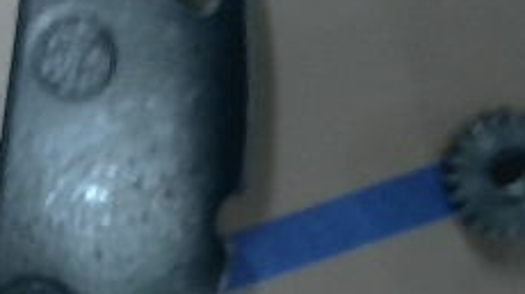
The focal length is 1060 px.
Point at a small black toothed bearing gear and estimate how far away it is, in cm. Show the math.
Pixel: (507, 162)
Endpoints: (502, 109), (511, 239)
Span in the image = √((511 - 502)² + (239 - 109)²) = 130 px
Actual span ≈ 2.2 cm
Distance = focal length × actual span / span in the image = 1060 × 2.2 / 130 = 17.9 cm
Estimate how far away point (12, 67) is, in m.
0.173
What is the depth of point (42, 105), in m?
0.173
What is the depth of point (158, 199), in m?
0.176
